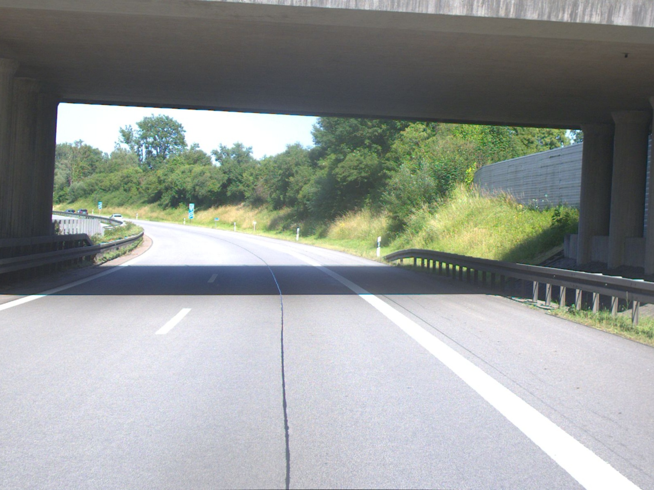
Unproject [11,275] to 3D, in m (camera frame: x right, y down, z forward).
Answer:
(-7.27, 0.69, 32.29)

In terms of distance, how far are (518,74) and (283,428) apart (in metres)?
22.0

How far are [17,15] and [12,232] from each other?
7.93m

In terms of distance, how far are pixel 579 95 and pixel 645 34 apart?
9220mm

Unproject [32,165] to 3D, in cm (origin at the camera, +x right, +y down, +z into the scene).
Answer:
(-776, -207, 3695)

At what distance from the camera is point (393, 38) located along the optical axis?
27.1 meters

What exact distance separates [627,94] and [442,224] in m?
40.0

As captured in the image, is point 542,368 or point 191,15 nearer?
point 542,368

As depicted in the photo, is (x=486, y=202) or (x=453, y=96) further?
(x=486, y=202)

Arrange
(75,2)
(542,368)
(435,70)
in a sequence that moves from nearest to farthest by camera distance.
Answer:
(542,368), (75,2), (435,70)

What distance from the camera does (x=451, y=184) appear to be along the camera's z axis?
3141 inches

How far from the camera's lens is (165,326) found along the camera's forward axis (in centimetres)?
2119

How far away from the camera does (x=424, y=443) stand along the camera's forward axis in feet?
32.7

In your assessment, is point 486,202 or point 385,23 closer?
point 385,23

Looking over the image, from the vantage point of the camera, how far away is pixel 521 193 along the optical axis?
67.6 metres

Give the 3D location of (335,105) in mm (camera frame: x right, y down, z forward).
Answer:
(252, -3946, 39961)

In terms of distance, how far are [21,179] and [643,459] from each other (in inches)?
1035

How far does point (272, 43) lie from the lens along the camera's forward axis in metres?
28.6

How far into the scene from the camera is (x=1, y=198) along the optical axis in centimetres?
3317

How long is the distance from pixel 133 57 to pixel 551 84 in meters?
9.80

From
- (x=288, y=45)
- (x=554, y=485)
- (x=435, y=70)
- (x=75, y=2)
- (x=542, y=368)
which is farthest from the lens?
(x=435, y=70)

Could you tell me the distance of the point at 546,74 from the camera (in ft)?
102

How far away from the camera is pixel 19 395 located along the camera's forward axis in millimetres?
12640
